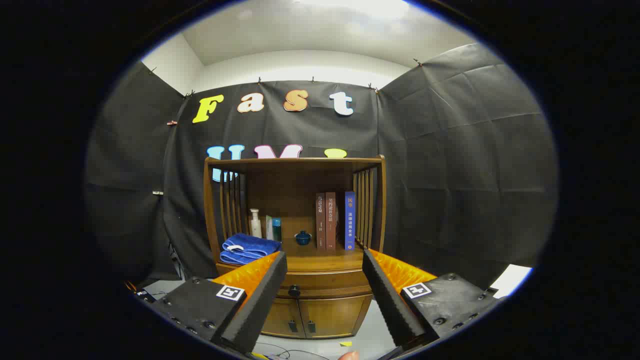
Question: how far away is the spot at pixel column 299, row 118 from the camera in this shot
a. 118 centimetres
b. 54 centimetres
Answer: a. 118 centimetres

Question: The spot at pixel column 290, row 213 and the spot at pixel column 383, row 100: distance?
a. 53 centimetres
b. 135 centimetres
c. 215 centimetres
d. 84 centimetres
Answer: b. 135 centimetres

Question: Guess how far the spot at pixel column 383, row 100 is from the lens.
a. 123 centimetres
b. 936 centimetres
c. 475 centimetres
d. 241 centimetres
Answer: a. 123 centimetres

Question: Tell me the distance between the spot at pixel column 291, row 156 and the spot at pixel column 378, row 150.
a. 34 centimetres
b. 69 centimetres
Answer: b. 69 centimetres

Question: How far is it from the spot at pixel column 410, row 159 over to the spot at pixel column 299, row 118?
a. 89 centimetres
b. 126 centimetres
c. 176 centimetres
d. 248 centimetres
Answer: a. 89 centimetres

